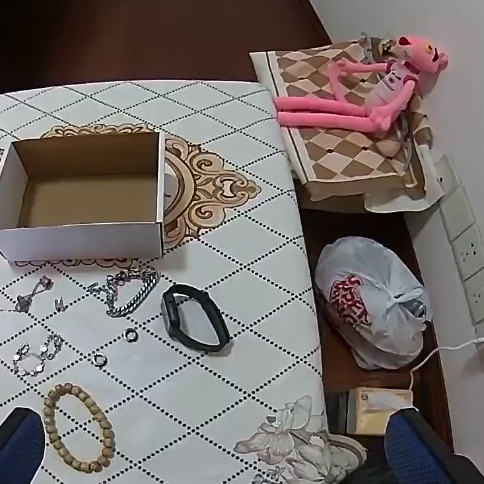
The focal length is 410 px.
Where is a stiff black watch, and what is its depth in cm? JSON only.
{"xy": [172, 315], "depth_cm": 37.3}
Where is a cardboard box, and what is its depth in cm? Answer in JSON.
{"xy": [65, 196], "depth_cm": 44.7}
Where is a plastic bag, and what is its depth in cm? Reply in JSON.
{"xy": [377, 303], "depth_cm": 72.1}
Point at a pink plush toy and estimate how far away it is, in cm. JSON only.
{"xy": [414, 56], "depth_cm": 66.5}
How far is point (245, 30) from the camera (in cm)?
132.9
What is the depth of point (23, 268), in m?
0.41
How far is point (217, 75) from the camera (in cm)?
119.8
